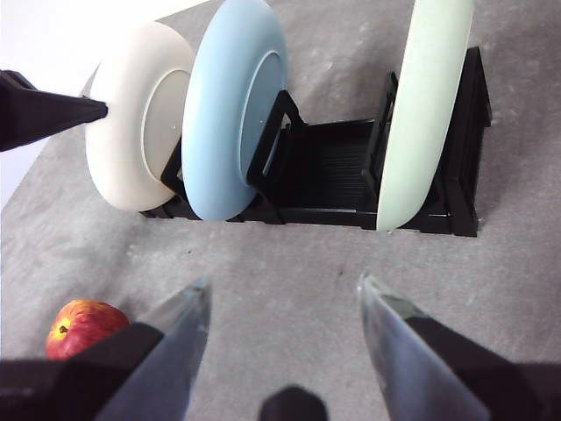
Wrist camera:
Question: Is the apple lost if only the left half of the frame is kept?
Answer: no

Question: Splitting the image down the middle, would the right piece hold more or less of the apple than the left piece?
Answer: less

